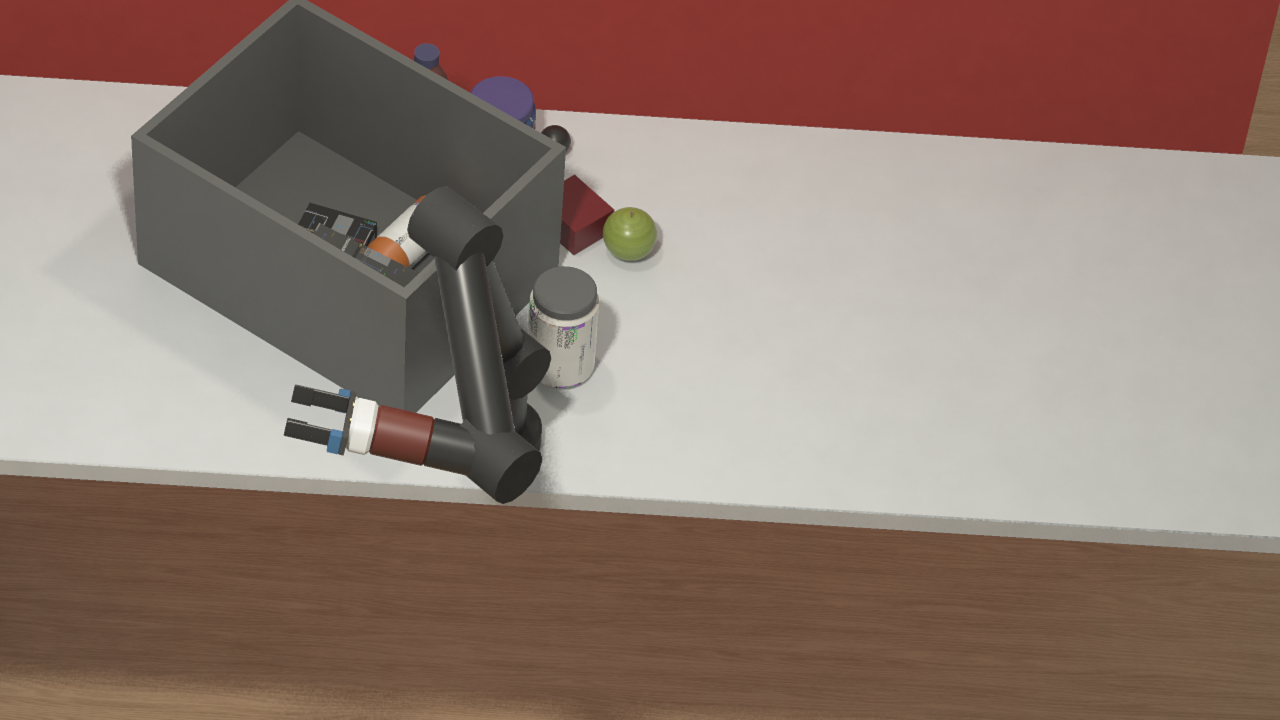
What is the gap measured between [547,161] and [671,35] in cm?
66.8

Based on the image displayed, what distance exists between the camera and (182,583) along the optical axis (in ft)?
17.906

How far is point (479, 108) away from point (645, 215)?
260 mm

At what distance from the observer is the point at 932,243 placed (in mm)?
4906

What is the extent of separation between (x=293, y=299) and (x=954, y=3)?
1.059m

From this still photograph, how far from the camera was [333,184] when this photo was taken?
490.9 cm

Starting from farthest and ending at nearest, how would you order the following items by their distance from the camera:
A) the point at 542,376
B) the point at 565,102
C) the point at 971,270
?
the point at 565,102
the point at 971,270
the point at 542,376

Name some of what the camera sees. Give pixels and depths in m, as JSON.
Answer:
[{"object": "block", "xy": [582, 215], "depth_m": 4.847}]

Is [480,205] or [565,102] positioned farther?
[565,102]

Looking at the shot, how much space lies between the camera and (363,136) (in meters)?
4.886

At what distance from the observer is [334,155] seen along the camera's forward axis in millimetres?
4940

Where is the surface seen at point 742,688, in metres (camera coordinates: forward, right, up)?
(5.397, 0.137, -0.438)

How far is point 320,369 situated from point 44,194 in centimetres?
43.8

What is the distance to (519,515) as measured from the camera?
18.267ft

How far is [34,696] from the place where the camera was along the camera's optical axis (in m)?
5.322

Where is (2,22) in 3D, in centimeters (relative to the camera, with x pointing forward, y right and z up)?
(530.0, -83.5, 44.2)

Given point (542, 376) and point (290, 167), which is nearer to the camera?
point (542, 376)

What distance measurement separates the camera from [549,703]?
5363 mm
